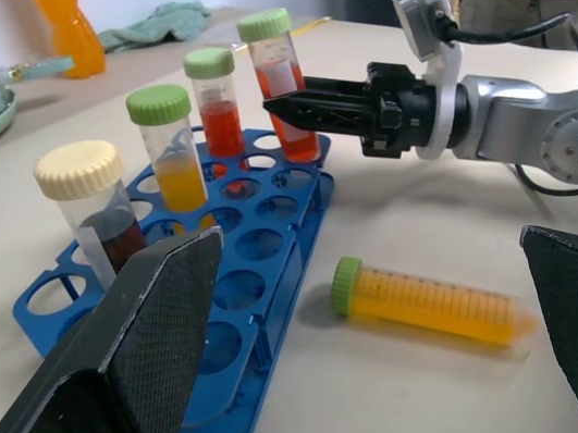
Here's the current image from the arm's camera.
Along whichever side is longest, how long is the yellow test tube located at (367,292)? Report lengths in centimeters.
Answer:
11.3 cm
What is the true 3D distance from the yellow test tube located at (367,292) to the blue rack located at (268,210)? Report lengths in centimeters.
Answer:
8.6 cm
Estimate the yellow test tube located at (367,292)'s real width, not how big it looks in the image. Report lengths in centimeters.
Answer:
2.6 cm
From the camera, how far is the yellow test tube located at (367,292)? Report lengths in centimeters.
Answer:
24.0 cm
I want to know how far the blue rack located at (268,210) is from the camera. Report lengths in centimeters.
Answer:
28.0 cm
